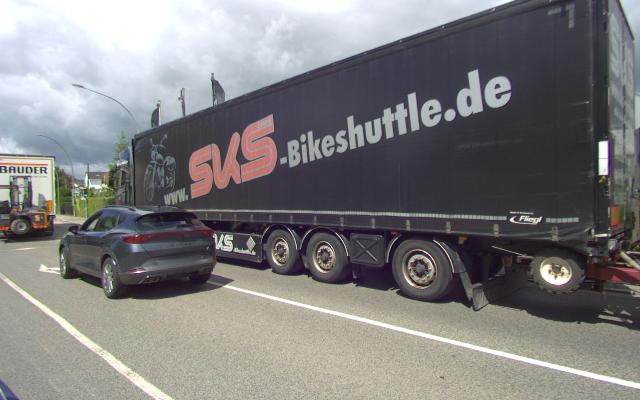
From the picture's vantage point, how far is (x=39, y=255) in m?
11.8

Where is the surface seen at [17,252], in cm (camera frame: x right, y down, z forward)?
(-1052, 176, 1284)

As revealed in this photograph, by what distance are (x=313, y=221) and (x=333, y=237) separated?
506mm

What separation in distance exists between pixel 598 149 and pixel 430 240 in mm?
2333

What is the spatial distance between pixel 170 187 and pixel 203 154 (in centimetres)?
210

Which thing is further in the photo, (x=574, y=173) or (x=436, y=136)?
(x=436, y=136)

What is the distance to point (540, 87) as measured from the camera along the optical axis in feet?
15.5

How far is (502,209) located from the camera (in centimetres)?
500

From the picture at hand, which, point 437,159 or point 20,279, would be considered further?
point 20,279

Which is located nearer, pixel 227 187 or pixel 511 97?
pixel 511 97

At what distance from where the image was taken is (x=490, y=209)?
5.08 m

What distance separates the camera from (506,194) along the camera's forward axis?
5.00 m

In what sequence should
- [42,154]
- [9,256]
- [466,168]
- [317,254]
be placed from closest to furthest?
[466,168] < [317,254] < [9,256] < [42,154]

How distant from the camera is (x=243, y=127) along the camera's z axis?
28.9 feet

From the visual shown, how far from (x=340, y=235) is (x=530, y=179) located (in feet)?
10.5

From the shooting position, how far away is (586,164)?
14.7 ft

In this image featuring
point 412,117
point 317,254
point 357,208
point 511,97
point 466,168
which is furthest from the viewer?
point 317,254

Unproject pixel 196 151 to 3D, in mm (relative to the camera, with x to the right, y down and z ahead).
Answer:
(-3412, -1287, 10417)

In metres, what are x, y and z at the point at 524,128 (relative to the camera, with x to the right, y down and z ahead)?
(2.52, -0.85, 4.85)

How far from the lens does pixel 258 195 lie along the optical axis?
8.47m

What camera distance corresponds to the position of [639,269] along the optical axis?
435cm

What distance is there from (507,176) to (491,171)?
22cm

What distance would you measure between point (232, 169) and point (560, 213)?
678 centimetres
